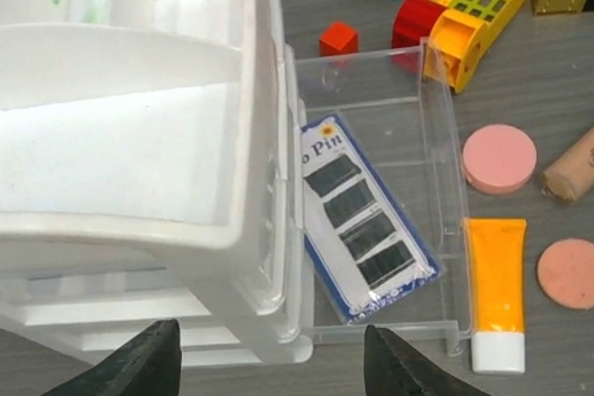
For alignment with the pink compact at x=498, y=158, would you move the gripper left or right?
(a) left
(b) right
(b) right
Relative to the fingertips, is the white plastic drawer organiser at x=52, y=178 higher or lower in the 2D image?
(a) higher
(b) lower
(a) higher
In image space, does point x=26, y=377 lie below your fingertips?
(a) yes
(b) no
(a) yes
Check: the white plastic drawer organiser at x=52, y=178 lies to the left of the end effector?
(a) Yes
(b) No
(a) Yes
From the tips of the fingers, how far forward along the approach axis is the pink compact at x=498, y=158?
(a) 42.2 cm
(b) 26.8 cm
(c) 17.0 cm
(b) 26.8 cm
